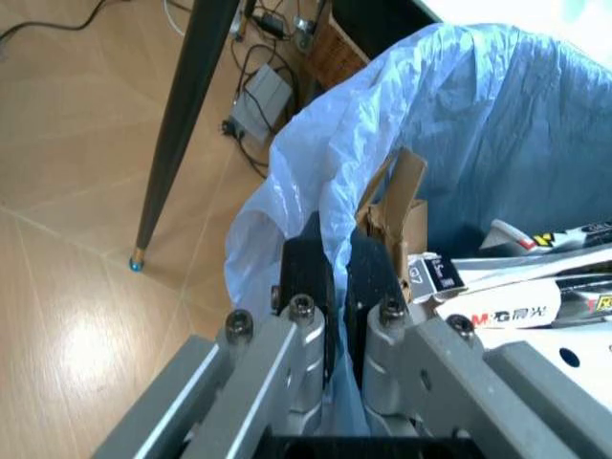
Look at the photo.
Is the wood floor @ [67, 190] nearer than 30 cm to the camera or not?
nope

Looking at this photo, what's the depth of the spot at pixel [232, 148]? Use a full sentence.
From where the picture was taken, the spot at pixel [232, 148] is about 103.8 cm away.

Does the spot at pixel [105, 321] sit beyond the 200 cm mark from the camera?
nope

How far does the camera sit from the grey power adapter @ [260, 96]? Use a full sentence.
In this image, the depth of the grey power adapter @ [260, 96] is roughly 109.0 cm.

distance camera the slim black table leg @ [176, 124]
Use a full sentence.
From the lens, the slim black table leg @ [176, 124] is about 46.7 cm away.

What's the distance from my viewpoint to the spot at pixel [193, 316]? Use a full sentence.
Along the camera's viewing axis, the spot at pixel [193, 316] is 82.9 cm out.

